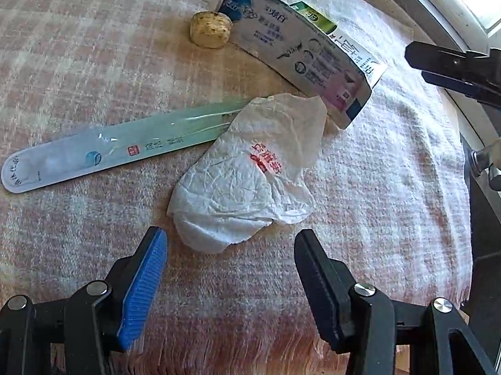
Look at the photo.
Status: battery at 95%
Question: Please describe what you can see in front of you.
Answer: A checked, fringed cloth is spread out with a few items lying on it. There is a crumpled white wrapper, a long pale green packet, a printed carton and a small round tan object. Black gripper fingers, one with a blue pad, show at the bottom of the view.

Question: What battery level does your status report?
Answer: My status reports a battery level of 95%.

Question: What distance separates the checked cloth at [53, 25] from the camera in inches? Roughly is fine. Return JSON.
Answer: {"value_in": 7}

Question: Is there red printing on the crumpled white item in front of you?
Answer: Yes, the crumpled white item has red printing on it.

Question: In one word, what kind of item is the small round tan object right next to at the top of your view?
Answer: Carton

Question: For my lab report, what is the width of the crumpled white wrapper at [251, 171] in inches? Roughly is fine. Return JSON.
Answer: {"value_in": 3}

